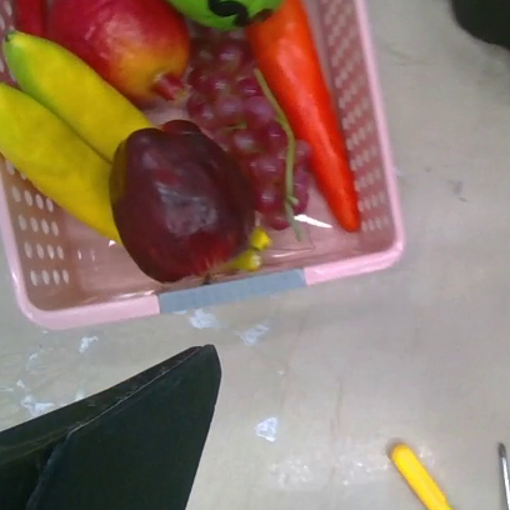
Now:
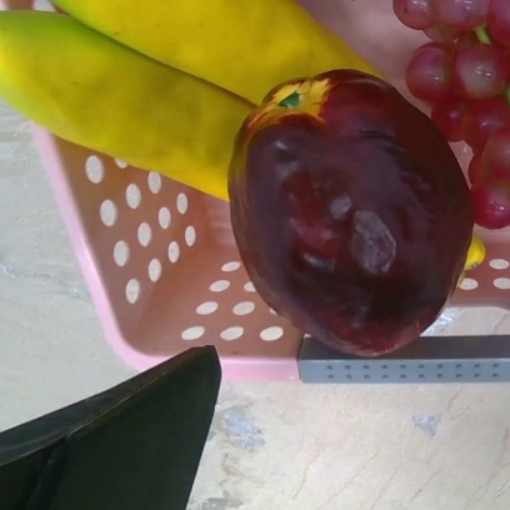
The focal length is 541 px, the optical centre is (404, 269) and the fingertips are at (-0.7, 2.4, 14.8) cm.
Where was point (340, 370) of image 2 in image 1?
[187, 297]
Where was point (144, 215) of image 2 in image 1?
[38, 231]
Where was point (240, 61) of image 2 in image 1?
[111, 128]
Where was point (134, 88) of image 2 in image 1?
[55, 129]
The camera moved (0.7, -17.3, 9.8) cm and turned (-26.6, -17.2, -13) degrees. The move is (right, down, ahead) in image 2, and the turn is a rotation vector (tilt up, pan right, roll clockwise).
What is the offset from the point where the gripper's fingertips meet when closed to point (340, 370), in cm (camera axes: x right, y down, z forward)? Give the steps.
Same point in image 1: (187, 297)
Lens distortion: small
Corrected for the turn = (187, 297) rotated by (26.6, 17.2, 13) degrees = (378, 6)
Parallax in y = 6 − 370 = -364 px
Pixels from centre = 6 − 269 = -263 px
Depth = (focal length × move down − pixels from centre × move ahead) / parallax = (541 × (-17.3) − (-263) × 9.8) / (-364) = (-9359.3 − (-2577.4)) / (-364) = -6781.9 / (-364) = 18.6 cm
Right of the camera = (x − centre x) × depth / focal length = (340 − 404) × 18.6 / 541 = -2.2 cm
Down from the camera = (y − centre y) × depth / focal length = (370 − 269) × 18.6 / 541 = 3.5 cm
Offset = (right, down, depth) − fingertips = (-2.2, 3.5, 18.6) − (-0.7, 2.4, 14.8) = (-1.5, 1.1, 3.8) cm
If I closed now, would that point be between the fingertips? no
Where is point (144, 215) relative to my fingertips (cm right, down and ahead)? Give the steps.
Same point in image 1: (38, 231)
Lens distortion: small
Corrected for the turn = (38, 231) rotated by (26.6, 17.2, 13) degrees = (245, -95)
Parallax in y = -95 − 215 = -310 px
Pixels from centre = -95 − 269 = -364 px
Depth = (focal length × move down − pixels from centre × move ahead) / parallax = (541 × (-17.3) − (-364) × 9.8) / (-310) = (-9359.3 − (-3567.2)) / (-310) = -5792.1 / (-310) = 18.7 cm
Right of the camera = (x − centre x) × depth / focal length = (144 − 404) × 18.7 / 541 = -9.0 cm
Down from the camera = (y − centre y) × depth / focal length = (215 − 269) × 18.7 / 541 = -1.9 cm
Offset = (right, down, depth) − fingertips = (-9.0, -1.9, 18.7) − (-0.7, 2.4, 14.8) = (-8.3, -4.3, 3.9) cm
If I closed now, would that point be between the fingertips? no
